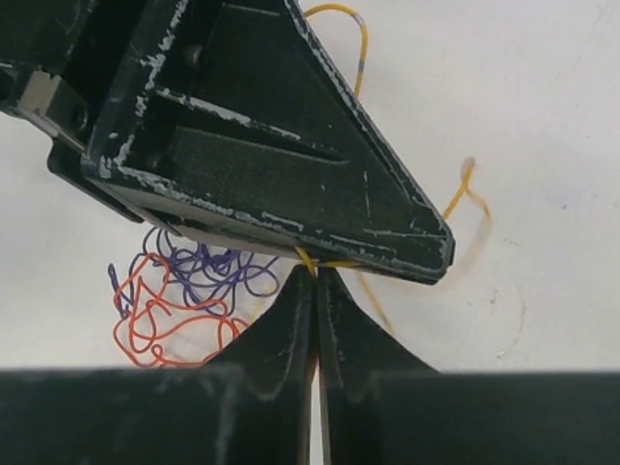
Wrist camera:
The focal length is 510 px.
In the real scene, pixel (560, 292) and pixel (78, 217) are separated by 31.5cm, point to point.
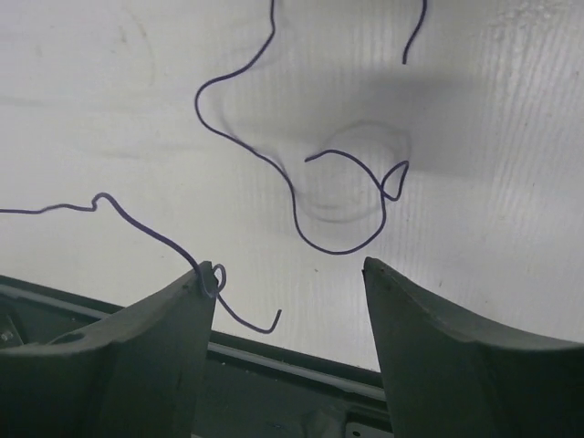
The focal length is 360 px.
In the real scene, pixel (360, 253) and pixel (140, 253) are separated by 18.9cm, point to point.
